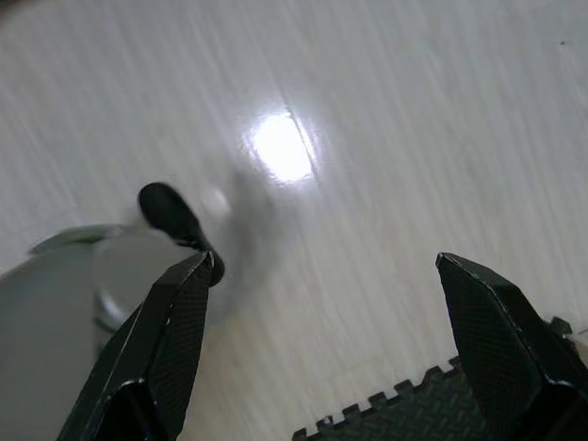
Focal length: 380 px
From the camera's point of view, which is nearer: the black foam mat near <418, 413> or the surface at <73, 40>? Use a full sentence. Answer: Between the surface at <73, 40> and the black foam mat near <418, 413>, the nearer to the camera turns out to be the surface at <73, 40>.
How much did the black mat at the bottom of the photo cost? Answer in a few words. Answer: Can't tell from the photo.
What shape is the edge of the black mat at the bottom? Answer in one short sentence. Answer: The edge is jagged, with a row of interlocking teeth like a puzzle piece.
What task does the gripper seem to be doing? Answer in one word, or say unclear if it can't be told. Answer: Unclear
